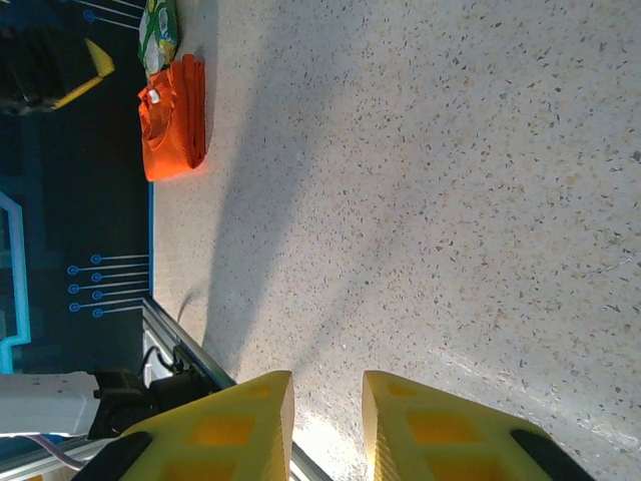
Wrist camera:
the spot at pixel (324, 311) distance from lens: 13.6 inches.
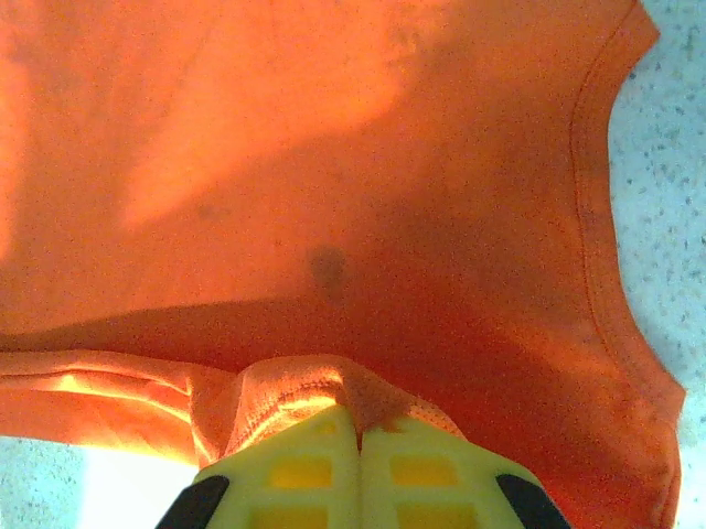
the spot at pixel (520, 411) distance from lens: 7.8 inches.
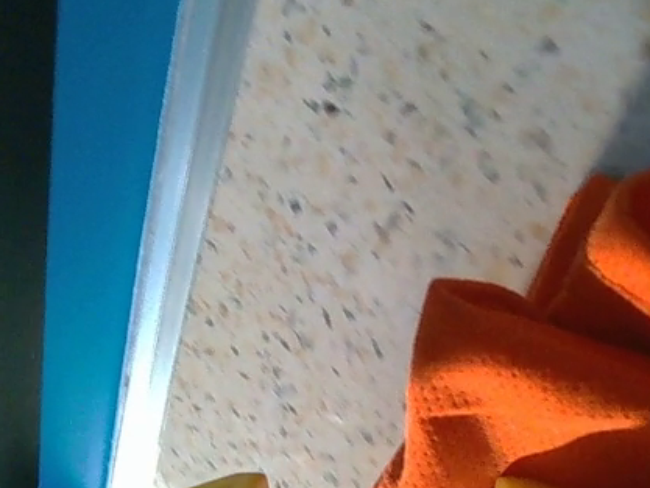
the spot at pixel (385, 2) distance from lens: 3.7 inches.
